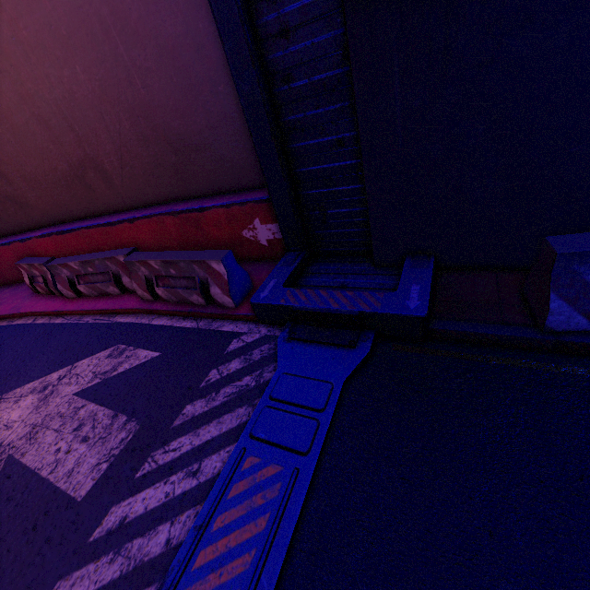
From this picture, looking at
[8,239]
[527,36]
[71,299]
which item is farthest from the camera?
[8,239]

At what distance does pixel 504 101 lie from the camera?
2.94 metres

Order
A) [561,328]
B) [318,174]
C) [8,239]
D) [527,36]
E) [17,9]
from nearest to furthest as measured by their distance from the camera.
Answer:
[527,36], [561,328], [318,174], [17,9], [8,239]

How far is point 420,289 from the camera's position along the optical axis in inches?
146

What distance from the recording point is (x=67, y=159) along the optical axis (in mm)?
6750

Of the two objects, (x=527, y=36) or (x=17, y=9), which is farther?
(x=17, y=9)

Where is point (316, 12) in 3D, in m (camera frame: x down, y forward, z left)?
(-3.21, 3.35, -0.25)

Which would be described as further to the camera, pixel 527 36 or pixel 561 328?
pixel 561 328

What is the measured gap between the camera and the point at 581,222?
3.32 metres

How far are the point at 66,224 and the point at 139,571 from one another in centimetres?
832

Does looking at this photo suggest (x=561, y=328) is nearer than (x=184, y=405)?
Yes

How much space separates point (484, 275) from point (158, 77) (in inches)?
241

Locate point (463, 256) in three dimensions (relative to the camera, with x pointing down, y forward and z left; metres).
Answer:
(-0.53, 4.10, -2.34)

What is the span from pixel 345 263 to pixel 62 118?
6.59 metres

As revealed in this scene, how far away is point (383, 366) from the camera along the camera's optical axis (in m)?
3.50

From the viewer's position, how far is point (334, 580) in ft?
7.08

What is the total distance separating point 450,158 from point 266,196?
292cm

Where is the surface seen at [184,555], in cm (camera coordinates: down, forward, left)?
(217, 246, 92)

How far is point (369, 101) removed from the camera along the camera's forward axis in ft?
11.1

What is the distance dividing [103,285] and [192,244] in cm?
213

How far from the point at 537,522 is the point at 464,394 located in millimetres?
1072

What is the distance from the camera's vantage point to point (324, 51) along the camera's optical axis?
354 centimetres

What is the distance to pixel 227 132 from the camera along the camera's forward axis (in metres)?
5.25
